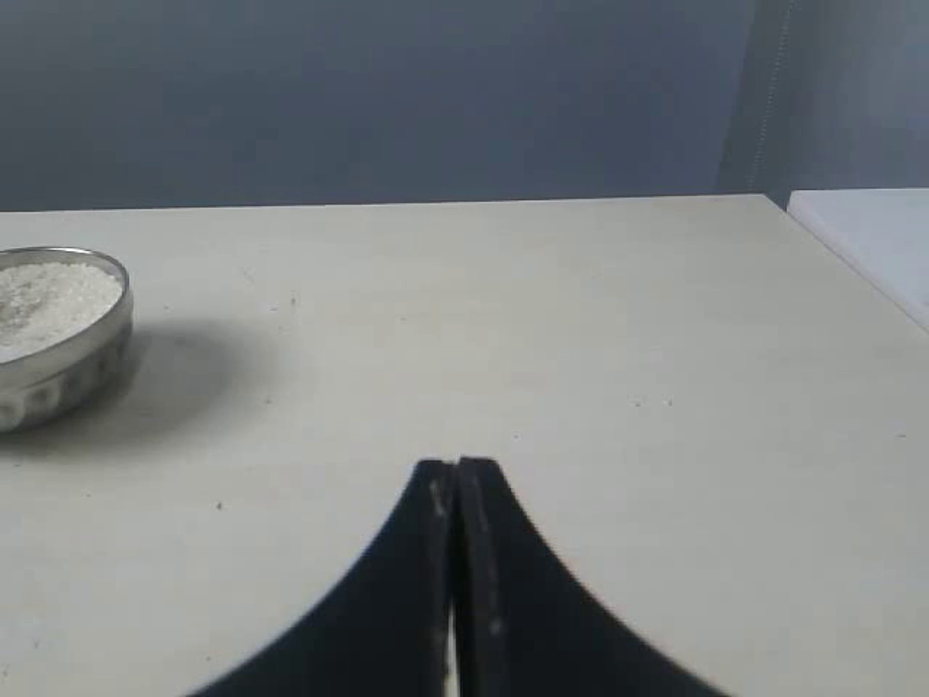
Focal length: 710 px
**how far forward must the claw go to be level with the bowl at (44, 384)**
Around 23 cm

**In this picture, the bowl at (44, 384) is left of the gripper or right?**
Left

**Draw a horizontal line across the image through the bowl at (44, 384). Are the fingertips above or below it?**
Below

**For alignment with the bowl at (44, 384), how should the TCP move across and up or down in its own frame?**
Left by 21 cm and down by 9 cm

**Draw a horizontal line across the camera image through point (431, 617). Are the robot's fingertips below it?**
No

